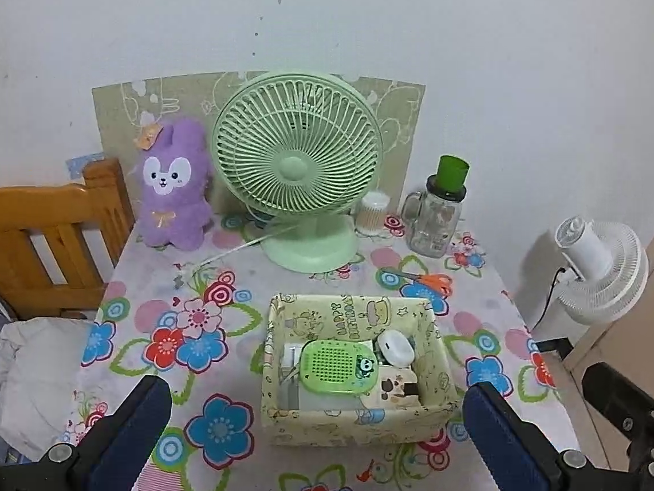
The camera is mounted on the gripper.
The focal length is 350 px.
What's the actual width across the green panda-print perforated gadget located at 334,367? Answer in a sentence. The physical width of the green panda-print perforated gadget located at 334,367 comes out to 9.3 centimeters.
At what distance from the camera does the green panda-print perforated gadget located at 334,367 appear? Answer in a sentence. In camera coordinates, the green panda-print perforated gadget located at 334,367 has a depth of 40.1 centimeters.
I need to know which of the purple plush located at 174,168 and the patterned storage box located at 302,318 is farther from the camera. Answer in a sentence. When the purple plush located at 174,168 and the patterned storage box located at 302,318 are compared by camera distance, the farther is the purple plush.
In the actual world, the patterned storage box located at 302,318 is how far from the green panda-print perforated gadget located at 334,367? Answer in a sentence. The patterned storage box located at 302,318 and the green panda-print perforated gadget located at 334,367 are 7.4 centimeters apart.
